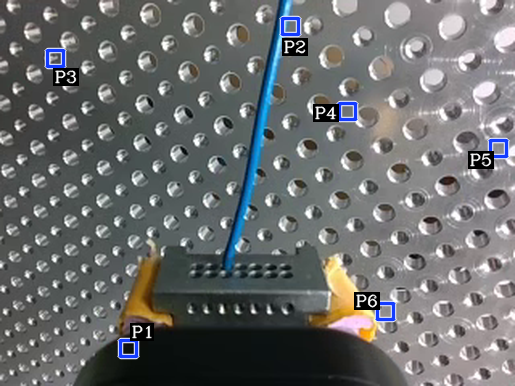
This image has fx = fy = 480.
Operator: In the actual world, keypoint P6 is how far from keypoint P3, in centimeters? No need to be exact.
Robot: 20
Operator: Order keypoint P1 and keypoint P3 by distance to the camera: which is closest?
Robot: keypoint P1
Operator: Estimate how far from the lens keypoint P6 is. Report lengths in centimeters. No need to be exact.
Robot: 24
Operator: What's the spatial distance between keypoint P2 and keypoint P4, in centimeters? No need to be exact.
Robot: 4
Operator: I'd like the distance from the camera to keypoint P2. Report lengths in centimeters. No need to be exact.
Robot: 20
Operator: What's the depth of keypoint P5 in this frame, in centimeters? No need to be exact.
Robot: 20
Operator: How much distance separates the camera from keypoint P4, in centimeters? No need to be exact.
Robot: 21
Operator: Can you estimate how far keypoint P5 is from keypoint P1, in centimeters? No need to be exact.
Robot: 17
